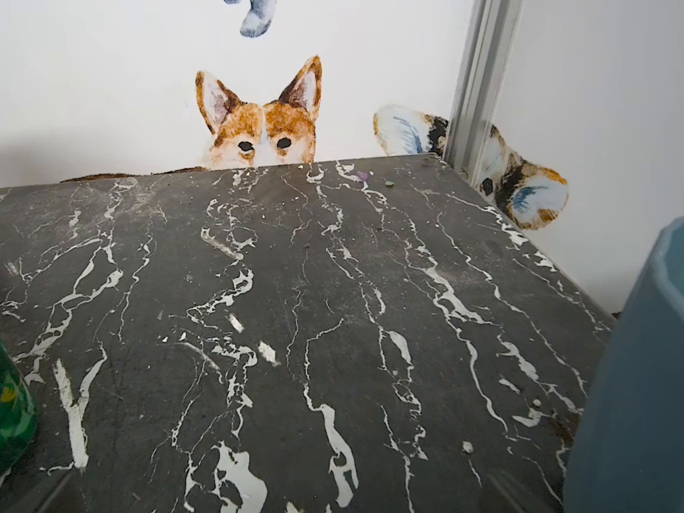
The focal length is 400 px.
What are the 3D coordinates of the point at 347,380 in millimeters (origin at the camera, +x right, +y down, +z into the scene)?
(1, 70, 245)

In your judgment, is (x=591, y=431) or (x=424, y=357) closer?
(x=591, y=431)

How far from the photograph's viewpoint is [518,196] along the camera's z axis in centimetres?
47.9

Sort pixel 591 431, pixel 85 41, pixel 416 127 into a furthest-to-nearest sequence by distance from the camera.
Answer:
pixel 416 127 → pixel 85 41 → pixel 591 431

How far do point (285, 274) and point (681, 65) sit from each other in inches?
12.24

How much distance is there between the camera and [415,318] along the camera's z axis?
0.957 ft

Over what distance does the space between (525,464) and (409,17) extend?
41.9 cm

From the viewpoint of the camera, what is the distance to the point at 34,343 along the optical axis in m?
0.245

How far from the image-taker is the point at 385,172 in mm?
476

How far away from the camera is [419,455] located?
0.702ft

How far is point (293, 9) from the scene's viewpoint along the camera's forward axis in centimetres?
42.7

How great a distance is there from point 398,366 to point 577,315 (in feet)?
0.454

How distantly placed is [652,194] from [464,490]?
27.1 centimetres

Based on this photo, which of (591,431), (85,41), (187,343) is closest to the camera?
(591,431)

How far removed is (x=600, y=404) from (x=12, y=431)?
256 millimetres

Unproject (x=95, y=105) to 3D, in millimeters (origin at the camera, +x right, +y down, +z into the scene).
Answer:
(-281, -161, 420)

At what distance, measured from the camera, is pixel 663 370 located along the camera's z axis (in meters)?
0.127

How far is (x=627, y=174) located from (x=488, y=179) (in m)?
0.174

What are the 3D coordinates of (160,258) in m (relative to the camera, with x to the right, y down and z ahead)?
(-0.158, 0.002, 0.326)

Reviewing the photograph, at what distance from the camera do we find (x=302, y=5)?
42.7cm

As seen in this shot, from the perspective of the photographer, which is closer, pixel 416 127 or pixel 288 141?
pixel 288 141

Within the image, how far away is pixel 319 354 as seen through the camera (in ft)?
0.851
